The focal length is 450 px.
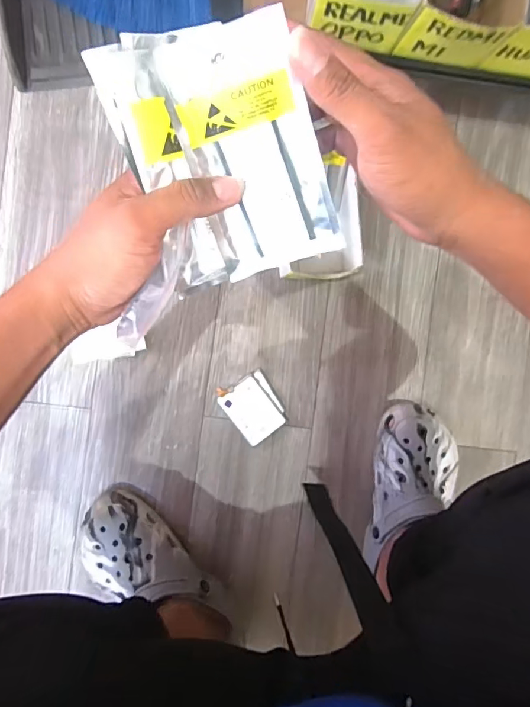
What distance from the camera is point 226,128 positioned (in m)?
0.250

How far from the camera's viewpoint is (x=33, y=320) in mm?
257

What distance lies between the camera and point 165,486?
0.646 meters

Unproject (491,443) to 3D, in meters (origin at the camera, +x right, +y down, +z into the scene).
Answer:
(0.332, 0.130, 0.670)

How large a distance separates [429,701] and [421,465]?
29.7 centimetres

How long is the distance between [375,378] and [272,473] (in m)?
0.198

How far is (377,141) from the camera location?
0.733 feet

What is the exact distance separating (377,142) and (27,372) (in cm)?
23.4

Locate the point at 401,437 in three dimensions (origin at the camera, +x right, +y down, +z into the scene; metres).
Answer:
(0.183, 0.111, 0.614)

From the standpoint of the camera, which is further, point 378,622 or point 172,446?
point 172,446

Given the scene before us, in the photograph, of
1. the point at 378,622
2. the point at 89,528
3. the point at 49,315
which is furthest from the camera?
the point at 89,528

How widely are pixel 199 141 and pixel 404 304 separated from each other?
1.516 feet

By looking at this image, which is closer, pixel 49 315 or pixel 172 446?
pixel 49 315

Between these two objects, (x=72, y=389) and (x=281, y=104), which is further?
(x=72, y=389)

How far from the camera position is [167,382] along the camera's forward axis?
25.02 inches

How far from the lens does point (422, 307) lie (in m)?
0.646

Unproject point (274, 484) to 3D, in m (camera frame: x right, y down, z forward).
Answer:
(0.014, 0.181, 0.651)

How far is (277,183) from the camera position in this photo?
0.887 feet

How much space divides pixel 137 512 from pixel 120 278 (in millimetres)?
449

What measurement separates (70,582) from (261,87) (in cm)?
67.0

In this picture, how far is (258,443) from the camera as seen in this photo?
2.088 feet

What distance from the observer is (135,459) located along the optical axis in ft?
2.106

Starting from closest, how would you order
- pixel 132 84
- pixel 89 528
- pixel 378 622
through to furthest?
pixel 132 84
pixel 378 622
pixel 89 528
